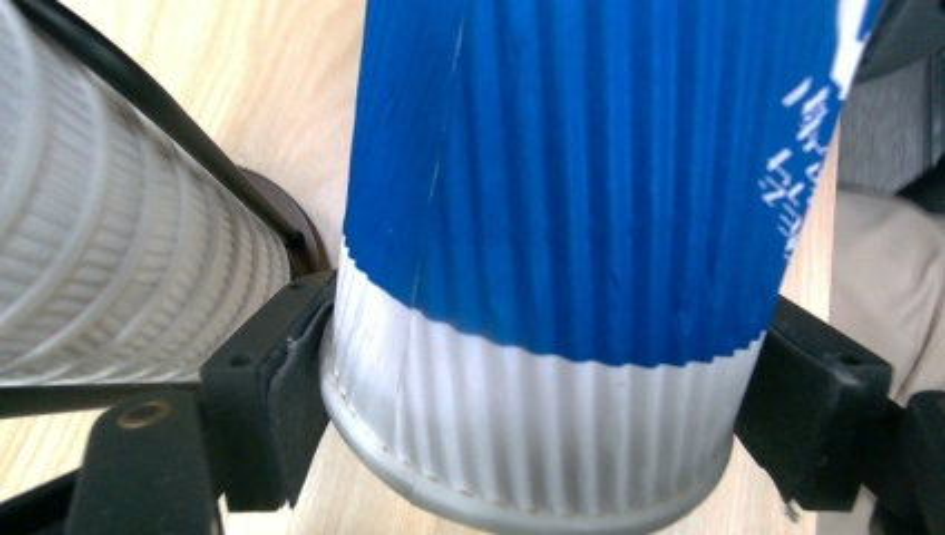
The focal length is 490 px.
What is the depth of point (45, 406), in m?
0.107
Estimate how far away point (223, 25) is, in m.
0.243
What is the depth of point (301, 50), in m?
0.240
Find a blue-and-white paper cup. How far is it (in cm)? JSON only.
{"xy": [591, 137], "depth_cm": 4.5}
